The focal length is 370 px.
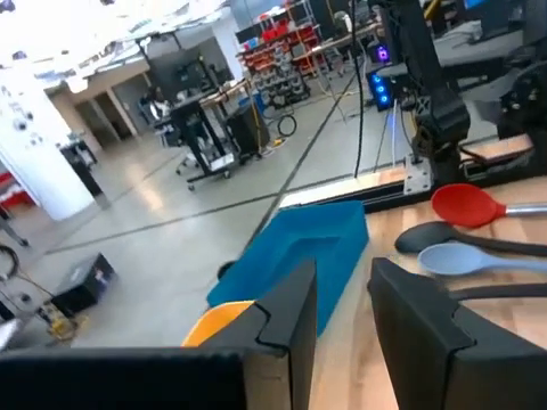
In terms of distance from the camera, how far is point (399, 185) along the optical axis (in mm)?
708

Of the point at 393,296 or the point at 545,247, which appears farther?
the point at 545,247

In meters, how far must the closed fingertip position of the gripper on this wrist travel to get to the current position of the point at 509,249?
0.453

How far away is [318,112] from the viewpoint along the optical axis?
16.936 ft

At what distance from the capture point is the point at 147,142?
6522 millimetres

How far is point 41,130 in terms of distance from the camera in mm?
5462

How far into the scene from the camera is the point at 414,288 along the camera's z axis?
0.263 feet

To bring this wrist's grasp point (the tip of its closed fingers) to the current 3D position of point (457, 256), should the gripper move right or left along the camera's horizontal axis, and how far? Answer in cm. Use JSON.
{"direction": "right", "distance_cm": 23.5}

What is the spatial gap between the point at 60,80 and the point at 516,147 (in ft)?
21.081

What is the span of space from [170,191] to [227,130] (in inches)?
46.71

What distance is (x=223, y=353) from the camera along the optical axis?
0.036 m

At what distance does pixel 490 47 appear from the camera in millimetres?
839

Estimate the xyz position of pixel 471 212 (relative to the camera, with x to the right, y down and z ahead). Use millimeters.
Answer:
(307, 11, 542)

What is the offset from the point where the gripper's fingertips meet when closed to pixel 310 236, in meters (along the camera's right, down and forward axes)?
(0.051, 0.040, 0.591)

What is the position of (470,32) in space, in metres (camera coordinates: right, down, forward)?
(0.582, -0.512, 1.034)

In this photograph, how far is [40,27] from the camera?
209.87 inches

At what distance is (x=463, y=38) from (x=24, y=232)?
254.00 inches

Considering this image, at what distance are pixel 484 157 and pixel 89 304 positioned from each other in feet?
10.679

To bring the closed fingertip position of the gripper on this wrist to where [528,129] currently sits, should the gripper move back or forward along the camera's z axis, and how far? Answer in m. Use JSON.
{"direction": "forward", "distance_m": 0.298}

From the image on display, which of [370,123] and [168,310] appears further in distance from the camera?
[370,123]

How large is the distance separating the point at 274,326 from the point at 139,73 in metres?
6.565

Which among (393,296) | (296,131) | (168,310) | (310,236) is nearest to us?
(393,296)

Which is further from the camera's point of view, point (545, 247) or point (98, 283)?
point (98, 283)

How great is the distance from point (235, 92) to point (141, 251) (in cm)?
227.7

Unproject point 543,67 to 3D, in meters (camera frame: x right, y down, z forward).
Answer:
(0.285, -0.146, 0.361)

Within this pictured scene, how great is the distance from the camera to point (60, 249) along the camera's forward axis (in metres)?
4.794

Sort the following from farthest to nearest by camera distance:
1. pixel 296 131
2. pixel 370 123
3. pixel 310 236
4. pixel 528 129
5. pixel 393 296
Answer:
pixel 296 131 → pixel 370 123 → pixel 310 236 → pixel 528 129 → pixel 393 296
